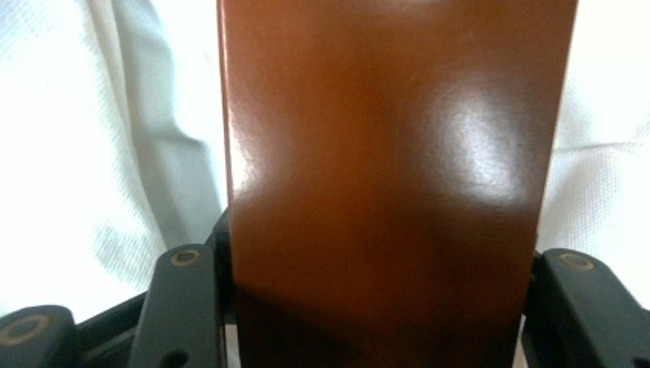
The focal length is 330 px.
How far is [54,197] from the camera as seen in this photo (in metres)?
0.085

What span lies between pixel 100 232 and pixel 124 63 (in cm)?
5.6

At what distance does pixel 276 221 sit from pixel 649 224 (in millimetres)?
122

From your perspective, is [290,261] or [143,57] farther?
[143,57]

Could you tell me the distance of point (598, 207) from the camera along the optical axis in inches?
4.40

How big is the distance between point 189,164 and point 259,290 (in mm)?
69

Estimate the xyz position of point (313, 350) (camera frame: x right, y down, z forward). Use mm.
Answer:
(-2, 38, 75)

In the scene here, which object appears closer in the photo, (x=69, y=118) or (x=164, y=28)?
(x=69, y=118)

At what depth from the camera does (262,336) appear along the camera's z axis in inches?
2.96

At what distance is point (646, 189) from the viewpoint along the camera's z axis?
0.345 ft

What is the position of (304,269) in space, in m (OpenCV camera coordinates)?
(-0.004, 0.018, 0.072)

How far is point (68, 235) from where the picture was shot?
87 millimetres

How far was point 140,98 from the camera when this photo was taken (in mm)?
113

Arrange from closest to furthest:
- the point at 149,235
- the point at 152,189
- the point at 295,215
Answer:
the point at 295,215, the point at 149,235, the point at 152,189

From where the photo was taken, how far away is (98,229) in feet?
0.288

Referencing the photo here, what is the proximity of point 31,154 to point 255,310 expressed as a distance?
68 mm

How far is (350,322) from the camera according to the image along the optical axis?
0.073 meters

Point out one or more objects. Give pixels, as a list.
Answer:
- brown box (390,177)
